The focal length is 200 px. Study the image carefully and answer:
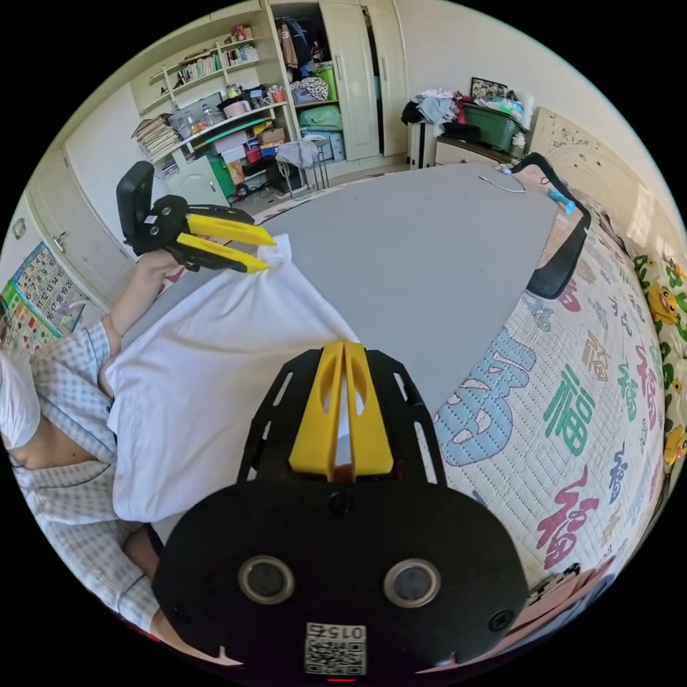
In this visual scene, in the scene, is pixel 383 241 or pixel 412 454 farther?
pixel 383 241

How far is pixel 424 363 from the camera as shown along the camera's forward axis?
0.22m

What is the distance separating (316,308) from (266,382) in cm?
11.5

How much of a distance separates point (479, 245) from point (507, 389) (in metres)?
0.28

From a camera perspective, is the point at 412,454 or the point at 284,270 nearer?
the point at 412,454

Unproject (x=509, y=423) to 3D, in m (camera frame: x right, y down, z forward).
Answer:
(0.193, 0.089, 0.177)

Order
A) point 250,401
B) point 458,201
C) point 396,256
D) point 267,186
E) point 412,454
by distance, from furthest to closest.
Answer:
point 267,186 > point 458,201 > point 396,256 > point 250,401 > point 412,454

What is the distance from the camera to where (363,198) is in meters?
0.41

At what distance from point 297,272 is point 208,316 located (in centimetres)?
16.5

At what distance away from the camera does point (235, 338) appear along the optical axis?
259mm

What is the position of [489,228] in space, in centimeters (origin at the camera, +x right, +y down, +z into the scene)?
(33.0, -26.8, 33.8)

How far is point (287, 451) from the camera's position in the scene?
0.06 metres

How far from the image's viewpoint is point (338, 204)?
40.7 centimetres

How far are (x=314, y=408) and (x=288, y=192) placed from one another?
2.48m

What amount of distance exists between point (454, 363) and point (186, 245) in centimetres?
37.0

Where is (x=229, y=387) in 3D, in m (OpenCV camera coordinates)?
(-0.141, 0.050, 0.222)

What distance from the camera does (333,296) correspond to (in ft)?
0.89

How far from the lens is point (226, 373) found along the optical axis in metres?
0.23

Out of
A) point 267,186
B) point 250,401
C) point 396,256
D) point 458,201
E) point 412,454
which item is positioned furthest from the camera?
point 267,186

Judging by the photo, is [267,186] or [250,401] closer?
[250,401]

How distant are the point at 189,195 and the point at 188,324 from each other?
220.2 centimetres

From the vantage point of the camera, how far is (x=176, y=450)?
0.18m

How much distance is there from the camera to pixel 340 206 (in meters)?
0.40
